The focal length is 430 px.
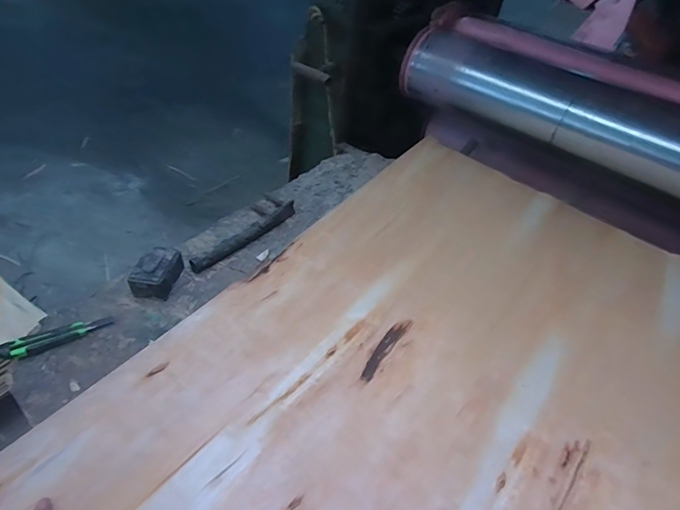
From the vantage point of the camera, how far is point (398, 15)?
4.854 ft

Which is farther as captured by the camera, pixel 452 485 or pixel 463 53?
pixel 463 53

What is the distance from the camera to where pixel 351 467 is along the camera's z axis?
62.7 centimetres

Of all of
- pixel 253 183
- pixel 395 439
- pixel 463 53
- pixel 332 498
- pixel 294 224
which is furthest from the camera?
pixel 253 183

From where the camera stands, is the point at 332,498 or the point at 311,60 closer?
the point at 332,498

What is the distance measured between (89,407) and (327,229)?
0.592 meters

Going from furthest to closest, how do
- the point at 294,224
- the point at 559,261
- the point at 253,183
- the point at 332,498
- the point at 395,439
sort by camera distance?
the point at 253,183 → the point at 294,224 → the point at 559,261 → the point at 395,439 → the point at 332,498

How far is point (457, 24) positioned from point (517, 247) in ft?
2.380

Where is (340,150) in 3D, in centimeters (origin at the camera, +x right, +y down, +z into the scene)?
(-0.1, -33.7, 137.8)

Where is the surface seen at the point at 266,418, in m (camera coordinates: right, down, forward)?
(-0.118, 0.260, 0.678)

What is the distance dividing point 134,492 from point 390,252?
0.649 meters

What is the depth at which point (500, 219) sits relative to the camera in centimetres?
109.5

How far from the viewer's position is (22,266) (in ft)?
5.568

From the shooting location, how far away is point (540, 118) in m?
1.134

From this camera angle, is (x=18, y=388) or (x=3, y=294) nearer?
(x=18, y=388)

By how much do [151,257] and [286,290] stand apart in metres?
0.297

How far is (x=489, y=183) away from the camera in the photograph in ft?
3.880

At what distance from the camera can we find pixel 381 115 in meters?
1.532

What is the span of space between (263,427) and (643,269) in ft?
2.870

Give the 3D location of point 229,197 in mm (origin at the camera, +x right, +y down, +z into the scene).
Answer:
(-613, -316, 2320)

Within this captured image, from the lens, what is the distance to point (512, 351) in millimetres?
779

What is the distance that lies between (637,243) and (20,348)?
1.322m

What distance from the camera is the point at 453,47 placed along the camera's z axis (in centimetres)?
125.4
